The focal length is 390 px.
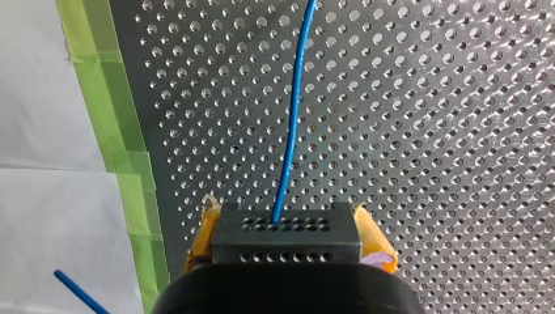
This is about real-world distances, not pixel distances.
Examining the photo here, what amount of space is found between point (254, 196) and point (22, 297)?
394 millimetres

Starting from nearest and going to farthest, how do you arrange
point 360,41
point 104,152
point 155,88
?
1. point 360,41
2. point 155,88
3. point 104,152

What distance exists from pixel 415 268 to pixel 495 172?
14.0 cm

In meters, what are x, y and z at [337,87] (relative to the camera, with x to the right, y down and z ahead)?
(0.053, -0.075, 0.364)

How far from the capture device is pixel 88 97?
0.393 meters

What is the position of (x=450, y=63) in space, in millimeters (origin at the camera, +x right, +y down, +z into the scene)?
(150, -91, 346)

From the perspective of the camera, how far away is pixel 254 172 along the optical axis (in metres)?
0.413

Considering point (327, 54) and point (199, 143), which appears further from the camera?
point (199, 143)

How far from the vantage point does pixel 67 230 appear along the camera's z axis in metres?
0.481

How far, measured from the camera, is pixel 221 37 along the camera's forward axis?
354 mm

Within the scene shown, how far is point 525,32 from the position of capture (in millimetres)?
329

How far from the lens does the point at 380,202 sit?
0.415 meters

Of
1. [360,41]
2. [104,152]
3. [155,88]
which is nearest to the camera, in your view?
[360,41]

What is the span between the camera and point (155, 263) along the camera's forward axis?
0.483 m

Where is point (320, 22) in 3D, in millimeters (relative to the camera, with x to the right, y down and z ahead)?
(35, -125, 341)

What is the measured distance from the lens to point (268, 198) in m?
0.425

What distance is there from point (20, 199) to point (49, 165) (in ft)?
0.233

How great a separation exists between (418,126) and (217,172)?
20.6 cm

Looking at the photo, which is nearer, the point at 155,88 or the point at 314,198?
the point at 155,88

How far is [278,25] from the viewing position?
0.345m

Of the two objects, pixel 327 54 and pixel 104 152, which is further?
pixel 104 152

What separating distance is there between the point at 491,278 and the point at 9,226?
1.894 feet

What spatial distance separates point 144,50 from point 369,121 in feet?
0.724
